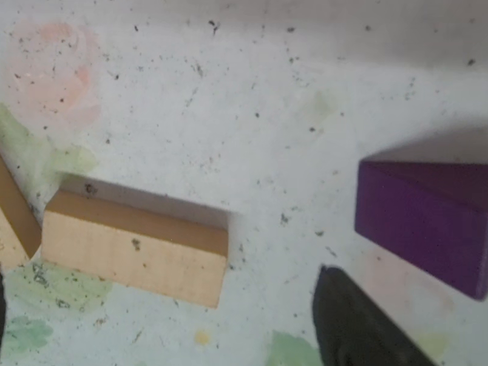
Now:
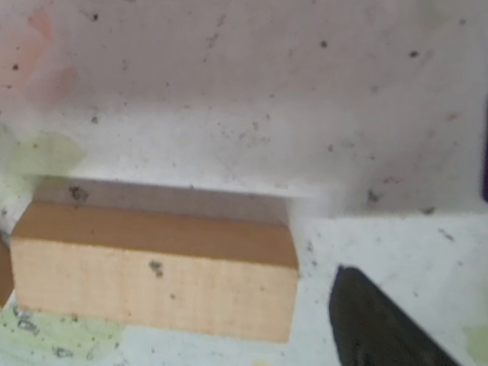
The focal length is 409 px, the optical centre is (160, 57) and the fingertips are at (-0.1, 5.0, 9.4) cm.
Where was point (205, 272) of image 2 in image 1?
[167, 250]
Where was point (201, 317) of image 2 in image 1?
[161, 282]
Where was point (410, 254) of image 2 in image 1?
[307, 262]
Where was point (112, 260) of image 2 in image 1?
[108, 235]
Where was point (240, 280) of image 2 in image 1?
[189, 259]
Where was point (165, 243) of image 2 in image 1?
[144, 229]
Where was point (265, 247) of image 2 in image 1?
[209, 241]
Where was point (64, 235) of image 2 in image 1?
[78, 214]
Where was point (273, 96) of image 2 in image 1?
[224, 143]
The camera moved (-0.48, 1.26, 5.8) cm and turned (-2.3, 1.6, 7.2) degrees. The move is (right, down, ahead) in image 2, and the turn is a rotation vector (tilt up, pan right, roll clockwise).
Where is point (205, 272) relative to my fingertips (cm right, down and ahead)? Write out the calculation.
Match in image 1: (167, 250)
Lens distortion: small
Without the rotation = (167, 250) rotated by (2.3, -1.6, -7.2) degrees = (178, 229)
Disparity in y = 229 - 272 = -43 px
Pixels from centre = 229 - 57 = 172 px
Depth = (focal length * move down - pixels from centre * move ahead) / disparity = (409 * 1.26 - 172 * 5.8) / (-43) = (515.34 - 997.6) / (-43) = -482.26 / (-43) = 11.2 cm
Right of the camera: about 1.2 cm
Down from the camera: about 5.5 cm
From the fingertips = (right, down, depth) - fingertips = (1.2, 5.5, 11.2) - (-0.1, 5.0, 9.4) = (1.3, 0.5, 1.8) cm
Is that point where the fingertips would close? maybe
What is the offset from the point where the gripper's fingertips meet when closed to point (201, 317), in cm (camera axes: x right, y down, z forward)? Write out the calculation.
Match in image 1: (161, 282)
Lens distortion: small
Without the rotation = (161, 282) rotated by (2.3, -1.6, -7.2) degrees = (176, 260)
Disparity in y = 260 - 317 = -57 px
Pixels from centre = 260 - 57 = 203 px
Depth = (focal length * move down - pixels from centre * move ahead) / disparity = (409 * 1.26 - 203 * 5.8) / (-57) = (515.34 - 1177.4) / (-57) = -662.06 / (-57) = 11.6 cm
Right of the camera: about 1.2 cm
Down from the camera: about 6.8 cm
From the fingertips = (right, down, depth) - fingertips = (1.2, 6.8, 11.6) - (-0.1, 5.0, 9.4) = (1.3, 1.8, 2.2) cm
Is that point where the fingertips would close? no
